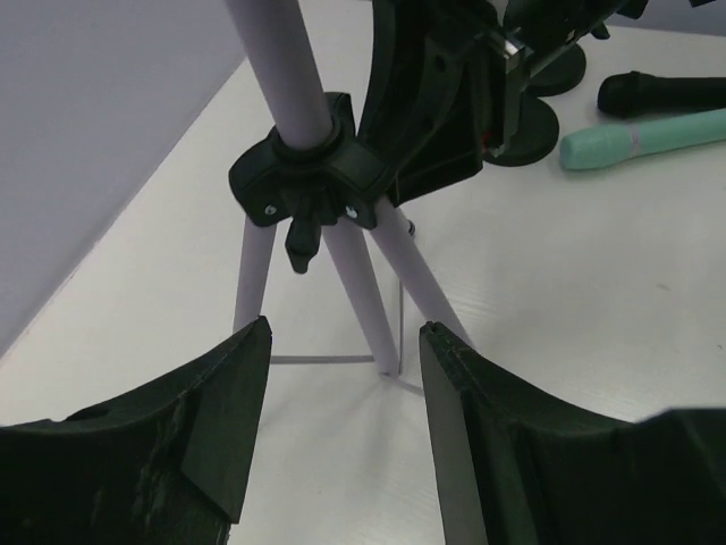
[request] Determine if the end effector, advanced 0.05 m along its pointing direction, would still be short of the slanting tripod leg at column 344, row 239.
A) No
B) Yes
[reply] B
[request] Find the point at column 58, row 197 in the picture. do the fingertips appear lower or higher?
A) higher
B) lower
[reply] B
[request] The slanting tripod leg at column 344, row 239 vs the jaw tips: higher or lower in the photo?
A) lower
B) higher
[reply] B
